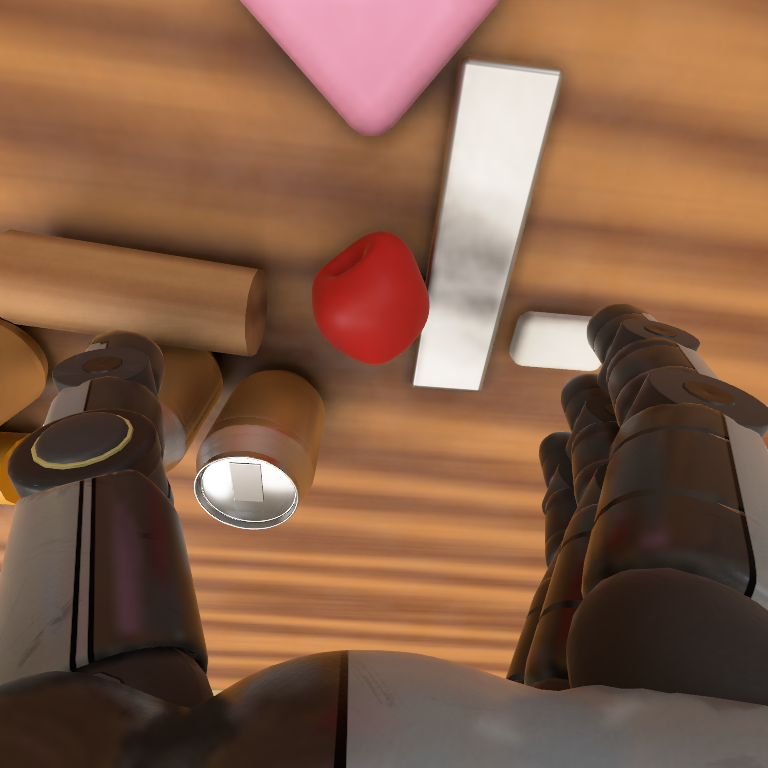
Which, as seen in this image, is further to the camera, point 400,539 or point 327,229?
point 400,539

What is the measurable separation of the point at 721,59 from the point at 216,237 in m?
0.24

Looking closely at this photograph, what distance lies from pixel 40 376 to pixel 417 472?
0.24 m

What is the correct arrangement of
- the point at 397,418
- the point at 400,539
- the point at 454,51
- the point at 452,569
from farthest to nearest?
the point at 452,569, the point at 400,539, the point at 397,418, the point at 454,51

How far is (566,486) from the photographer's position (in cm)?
14.7

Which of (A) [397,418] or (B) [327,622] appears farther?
(B) [327,622]

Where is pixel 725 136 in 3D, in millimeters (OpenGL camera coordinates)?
(157, 114, -180)

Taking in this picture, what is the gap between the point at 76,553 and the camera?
67mm

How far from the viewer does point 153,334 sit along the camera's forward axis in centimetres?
18.2

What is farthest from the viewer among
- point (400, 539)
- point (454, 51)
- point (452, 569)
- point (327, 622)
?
point (327, 622)

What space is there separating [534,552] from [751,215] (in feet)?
0.90

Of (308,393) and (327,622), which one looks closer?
(308,393)

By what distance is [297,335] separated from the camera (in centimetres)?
22.8

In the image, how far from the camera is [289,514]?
0.19 meters

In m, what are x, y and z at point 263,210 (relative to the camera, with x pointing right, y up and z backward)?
(-0.059, 0.086, -0.193)

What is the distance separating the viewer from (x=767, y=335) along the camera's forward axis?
9.16 inches

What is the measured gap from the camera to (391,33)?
140 mm

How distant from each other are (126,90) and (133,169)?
0.03 meters

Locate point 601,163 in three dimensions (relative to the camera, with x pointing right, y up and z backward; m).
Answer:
(0.103, 0.104, -0.185)

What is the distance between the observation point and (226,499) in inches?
7.39

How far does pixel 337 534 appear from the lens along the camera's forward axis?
31.9 centimetres

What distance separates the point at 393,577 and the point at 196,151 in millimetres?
340
